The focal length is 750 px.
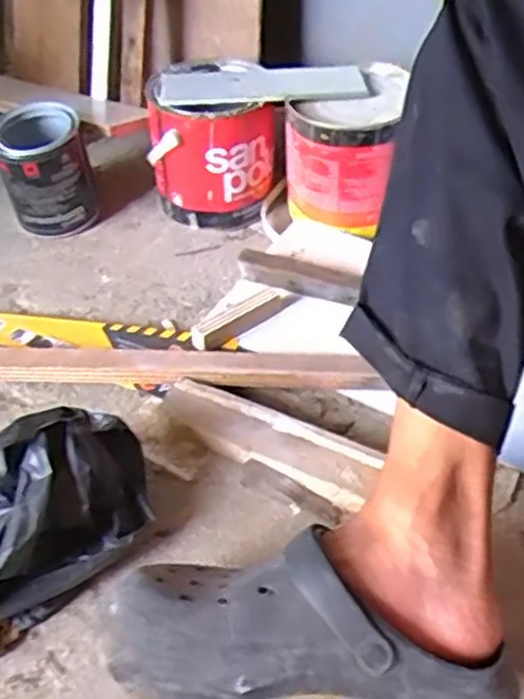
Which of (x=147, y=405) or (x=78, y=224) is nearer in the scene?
(x=147, y=405)

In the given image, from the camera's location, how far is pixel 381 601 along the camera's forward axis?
49.1 cm

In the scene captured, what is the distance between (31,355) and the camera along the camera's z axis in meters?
0.750

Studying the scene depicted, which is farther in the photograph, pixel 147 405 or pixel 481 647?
pixel 147 405

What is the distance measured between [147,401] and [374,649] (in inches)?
13.81

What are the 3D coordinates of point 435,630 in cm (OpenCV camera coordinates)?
(11.0, 17.8, 48.8)

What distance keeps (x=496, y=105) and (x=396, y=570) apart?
1.025ft

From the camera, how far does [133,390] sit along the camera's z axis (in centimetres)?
73.9

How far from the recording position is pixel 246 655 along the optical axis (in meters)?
0.471

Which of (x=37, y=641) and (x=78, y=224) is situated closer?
(x=37, y=641)

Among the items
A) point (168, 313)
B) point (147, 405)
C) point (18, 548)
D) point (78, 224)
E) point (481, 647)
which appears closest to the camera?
point (481, 647)

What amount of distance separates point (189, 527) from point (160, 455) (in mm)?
79

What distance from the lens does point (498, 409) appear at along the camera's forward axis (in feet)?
1.718

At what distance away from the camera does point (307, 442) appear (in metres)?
0.673

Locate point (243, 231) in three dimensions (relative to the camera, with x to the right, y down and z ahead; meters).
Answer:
(-0.024, -0.149, 0.945)

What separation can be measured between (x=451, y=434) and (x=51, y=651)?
0.336 metres

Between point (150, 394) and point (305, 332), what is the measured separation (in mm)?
183

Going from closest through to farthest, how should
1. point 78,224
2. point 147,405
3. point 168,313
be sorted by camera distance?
point 147,405, point 168,313, point 78,224

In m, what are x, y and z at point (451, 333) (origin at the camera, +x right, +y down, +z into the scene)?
(0.129, -0.011, 0.521)

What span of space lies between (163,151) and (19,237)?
0.212 m

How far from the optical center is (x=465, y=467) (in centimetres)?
51.7

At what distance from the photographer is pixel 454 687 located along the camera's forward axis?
0.468m

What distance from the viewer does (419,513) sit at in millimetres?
500
